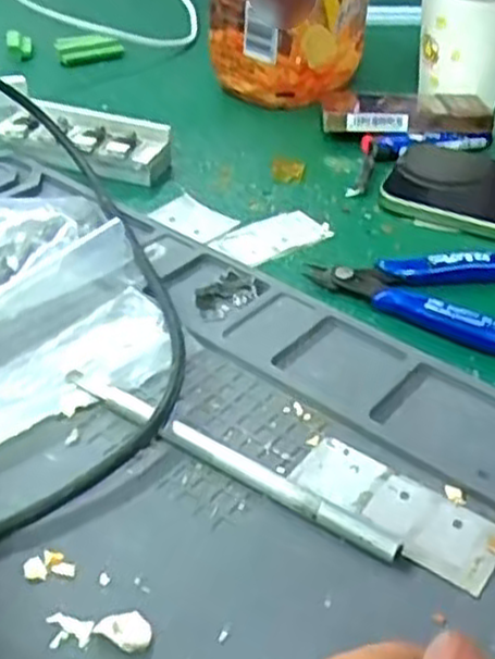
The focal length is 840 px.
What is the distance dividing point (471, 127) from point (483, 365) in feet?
0.66

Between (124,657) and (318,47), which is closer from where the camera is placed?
(124,657)

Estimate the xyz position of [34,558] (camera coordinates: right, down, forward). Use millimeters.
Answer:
(-60, 65, 254)

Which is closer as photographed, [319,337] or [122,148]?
[319,337]

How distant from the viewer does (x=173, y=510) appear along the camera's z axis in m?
0.27

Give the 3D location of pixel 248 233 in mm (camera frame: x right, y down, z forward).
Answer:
(1, -46, 405)

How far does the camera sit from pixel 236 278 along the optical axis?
14.43 inches

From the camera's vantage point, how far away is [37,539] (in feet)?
0.85

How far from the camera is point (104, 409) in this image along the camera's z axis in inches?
11.92

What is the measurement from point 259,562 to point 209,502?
2.7 centimetres

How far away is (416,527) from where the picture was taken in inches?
10.50

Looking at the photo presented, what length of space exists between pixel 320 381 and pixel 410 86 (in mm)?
316

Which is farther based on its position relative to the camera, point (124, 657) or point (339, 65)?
point (339, 65)

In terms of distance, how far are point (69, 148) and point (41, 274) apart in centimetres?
10.5

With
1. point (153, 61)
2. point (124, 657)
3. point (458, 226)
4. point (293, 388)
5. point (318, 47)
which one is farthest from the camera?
point (153, 61)

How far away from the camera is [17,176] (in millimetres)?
435

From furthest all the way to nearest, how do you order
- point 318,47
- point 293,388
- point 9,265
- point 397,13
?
point 397,13
point 318,47
point 9,265
point 293,388

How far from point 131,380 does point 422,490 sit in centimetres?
11.2

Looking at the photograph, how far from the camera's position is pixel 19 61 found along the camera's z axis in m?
0.59

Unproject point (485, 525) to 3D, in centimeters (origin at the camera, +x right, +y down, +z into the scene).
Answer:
(7.5, 6.1, 26.7)

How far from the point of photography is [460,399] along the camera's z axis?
0.31 metres

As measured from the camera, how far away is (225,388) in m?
0.32
